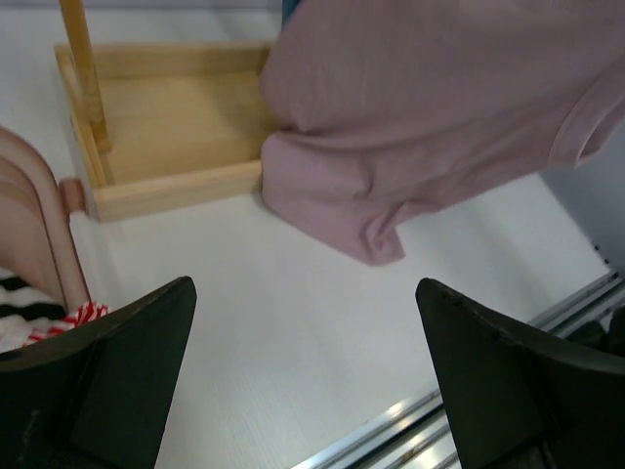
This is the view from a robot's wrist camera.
### Can you tell how far the spot at pixel column 472, row 390 is from the camera? In centimetres, please. Round it. Just the number.
10

### Is the spot at pixel column 520, row 301 less than 78 cm from the camera? Answer yes or no.
Yes

### depth check: the spot at pixel column 182, row 128 beyond the spot at pixel column 9, row 141? Answer yes or no.
Yes

